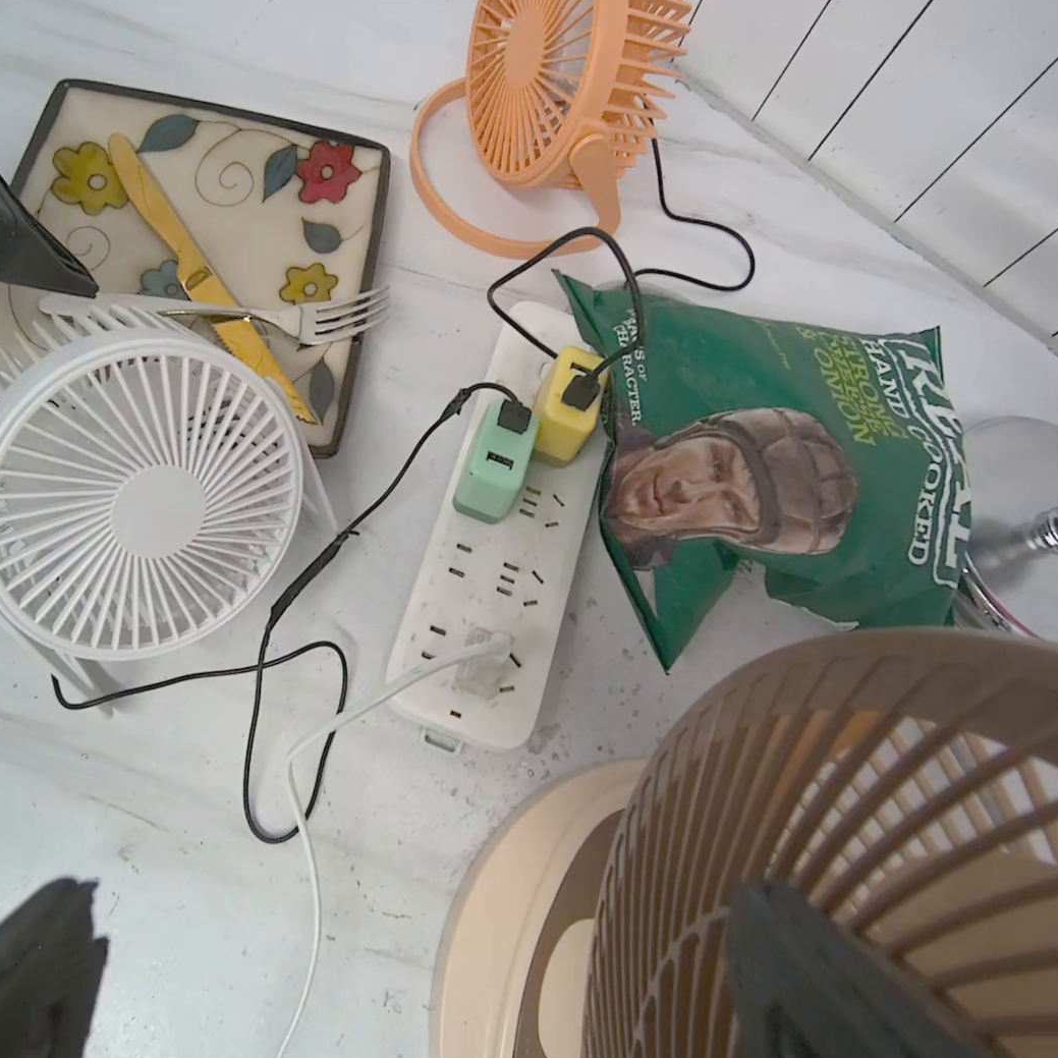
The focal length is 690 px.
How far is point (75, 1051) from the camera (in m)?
0.088
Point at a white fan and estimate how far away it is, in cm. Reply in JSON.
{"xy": [131, 495], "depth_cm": 26.2}
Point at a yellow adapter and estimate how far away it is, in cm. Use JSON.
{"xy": [567, 407], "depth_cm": 33.3}
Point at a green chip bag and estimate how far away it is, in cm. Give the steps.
Pixel: (767, 462)
Endpoints: (603, 475), (968, 508)
Span in pixels = √((968 − 603)² + (508 − 475)²) = 366 px
Real span ≈ 18.1 cm
Distance = focal length × real span ÷ span in pixels = 690 × 18.1 ÷ 366 = 34.1 cm
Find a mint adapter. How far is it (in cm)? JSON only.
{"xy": [493, 462], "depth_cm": 31.3}
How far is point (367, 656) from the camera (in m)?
0.350
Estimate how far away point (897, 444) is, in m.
0.327
